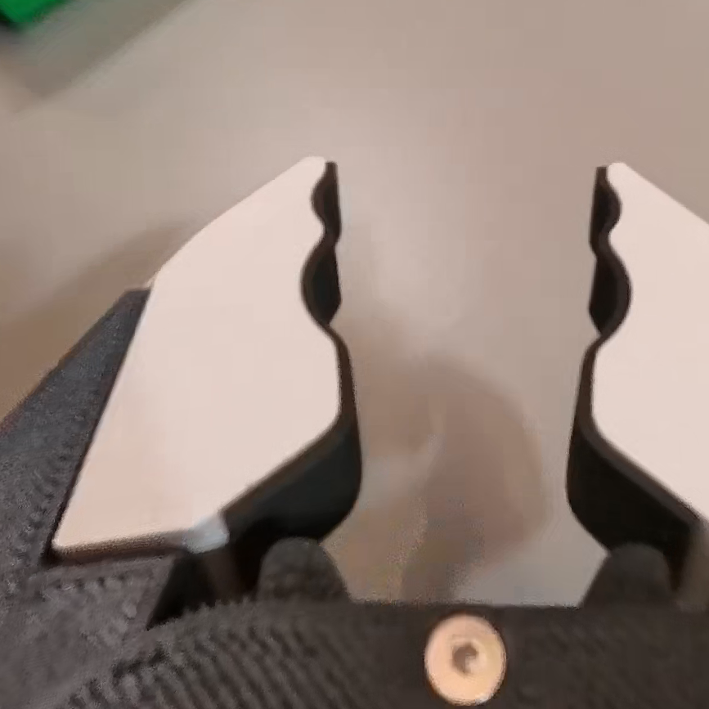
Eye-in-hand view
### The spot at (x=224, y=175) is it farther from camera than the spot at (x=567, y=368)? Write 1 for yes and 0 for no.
1

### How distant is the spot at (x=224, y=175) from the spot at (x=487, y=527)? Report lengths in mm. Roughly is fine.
Roughly 182 mm.

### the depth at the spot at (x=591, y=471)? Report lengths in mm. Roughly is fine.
Roughly 75 mm.

